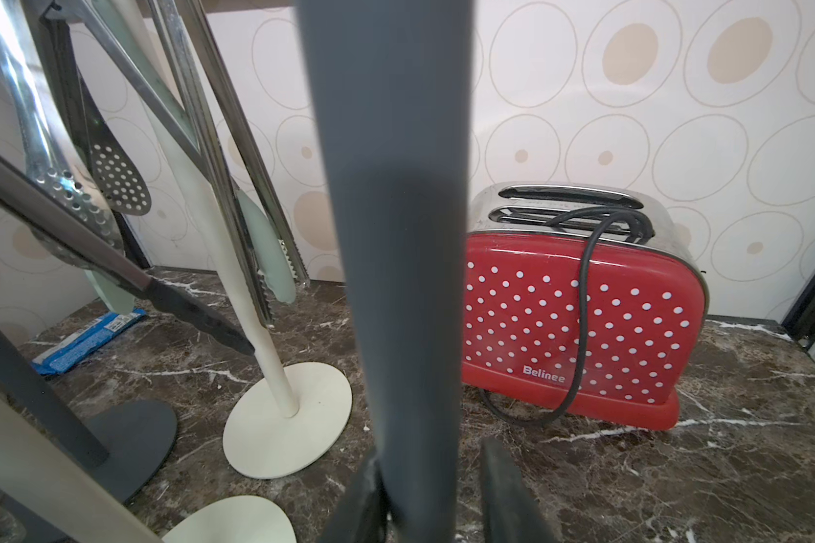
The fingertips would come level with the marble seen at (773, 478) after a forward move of 13.6 cm.
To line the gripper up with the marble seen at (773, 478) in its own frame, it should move 31.9 cm to the right and 21.4 cm down.
